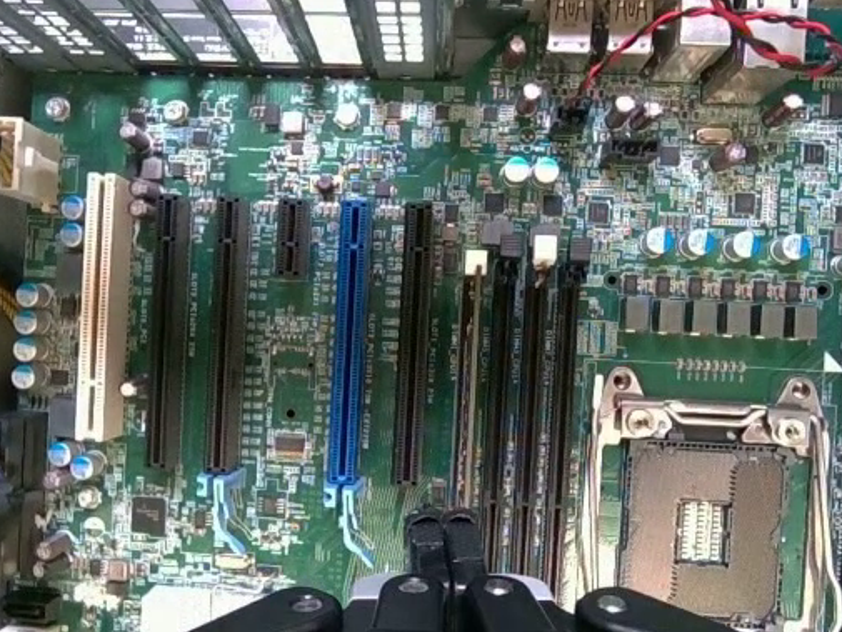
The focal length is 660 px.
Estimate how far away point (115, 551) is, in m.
0.223
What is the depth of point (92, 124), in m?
0.221
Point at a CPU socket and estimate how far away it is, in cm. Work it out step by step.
Position in the image: (709, 507)
Endpoints: (581, 500), (829, 514)
Span in the image = sqrt((829 - 581)^2 + (514 - 500)^2) = 248 px
Real span ≈ 7.6 cm
Depth = focal length * real span / span in the image = 660 * 7.6 / 248 = 20.2 cm
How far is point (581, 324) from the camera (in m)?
0.211
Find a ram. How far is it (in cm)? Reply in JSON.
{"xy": [467, 377], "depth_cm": 21.1}
